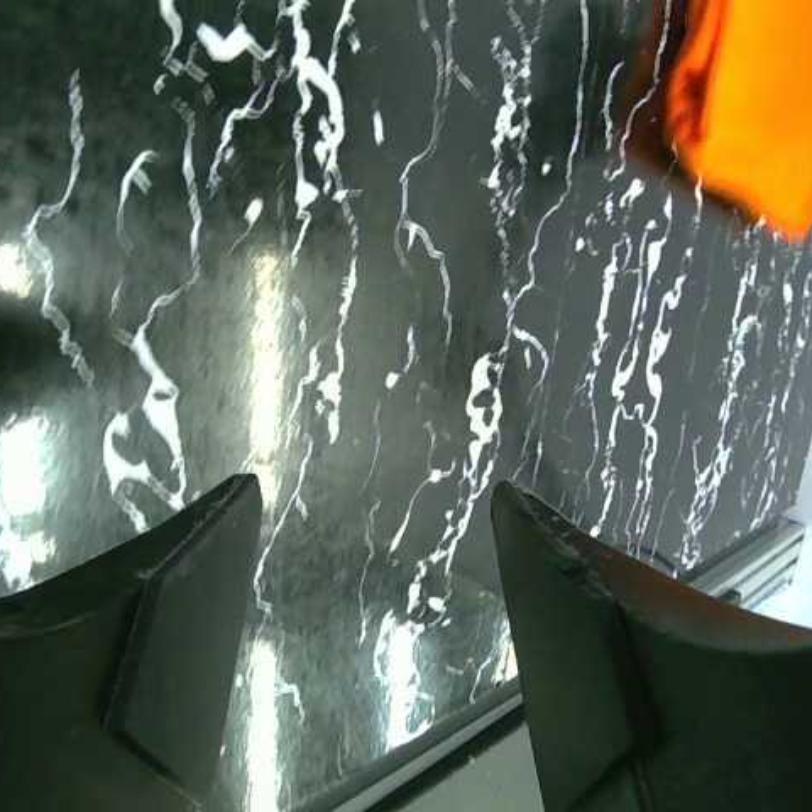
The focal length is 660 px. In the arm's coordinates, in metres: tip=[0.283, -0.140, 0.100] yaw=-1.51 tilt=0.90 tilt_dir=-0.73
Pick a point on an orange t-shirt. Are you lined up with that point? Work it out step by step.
Orange t-shirt: at (763, 102)
Going straight down, the gripper lands at: (192, 411)
Error right in the picture ≈ 0.360 m
Error up in the picture ≈ 0.134 m
Picture right, in the arm's axes = (cos(yaw), sin(yaw)) = (cos(-1.51), sin(-1.51)) = (0.061, -0.998)
Picture up, in the arm's axes = (-sin(yaw), cos(yaw)) = (0.998, 0.061)
Move = error right × picture right + error up × picture up = 0.360 × (0.061, -0.998) + 0.134 × (0.998, 0.061) = (0.156, -0.351) m
New position = tip + move = (0.283, -0.140) + (0.156, -0.351) = (0.439, -0.491) m
Distance to move = √(0.156² + (-0.351)²) = 0.384 m
Lined up (within 0.02 m)? 0.384 ≥ 0.02, so no
